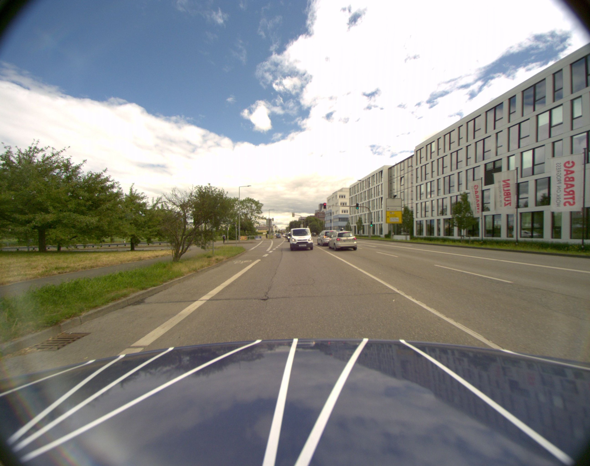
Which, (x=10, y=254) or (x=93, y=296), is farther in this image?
(x=10, y=254)

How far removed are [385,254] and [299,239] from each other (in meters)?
6.75

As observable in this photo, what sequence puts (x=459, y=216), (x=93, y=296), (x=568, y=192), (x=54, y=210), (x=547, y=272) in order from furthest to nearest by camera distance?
1. (x=459, y=216)
2. (x=568, y=192)
3. (x=54, y=210)
4. (x=547, y=272)
5. (x=93, y=296)

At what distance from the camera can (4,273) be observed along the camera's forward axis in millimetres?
7630

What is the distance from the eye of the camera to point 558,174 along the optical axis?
597 inches

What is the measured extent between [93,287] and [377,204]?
60305mm

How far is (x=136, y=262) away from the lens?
1141 cm

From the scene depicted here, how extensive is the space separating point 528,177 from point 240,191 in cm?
3930

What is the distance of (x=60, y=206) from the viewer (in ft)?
37.4

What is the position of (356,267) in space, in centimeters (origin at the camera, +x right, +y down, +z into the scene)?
(272, 144, 931)

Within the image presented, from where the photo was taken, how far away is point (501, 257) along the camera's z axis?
34.9ft

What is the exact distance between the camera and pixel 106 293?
16.4ft

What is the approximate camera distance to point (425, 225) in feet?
129

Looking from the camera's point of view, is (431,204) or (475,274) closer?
(475,274)

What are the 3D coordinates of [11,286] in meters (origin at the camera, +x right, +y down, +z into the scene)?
(-8.80, 1.59, 6.41)

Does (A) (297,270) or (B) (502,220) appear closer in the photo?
(A) (297,270)

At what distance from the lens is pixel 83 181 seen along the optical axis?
13088mm

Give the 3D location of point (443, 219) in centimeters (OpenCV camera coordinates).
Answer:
(2498, -269, 3523)

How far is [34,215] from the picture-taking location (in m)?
11.2

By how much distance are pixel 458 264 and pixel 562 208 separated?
13752 millimetres

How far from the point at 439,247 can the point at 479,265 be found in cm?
951

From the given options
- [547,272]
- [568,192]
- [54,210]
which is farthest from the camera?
[568,192]

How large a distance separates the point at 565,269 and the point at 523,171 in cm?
2533
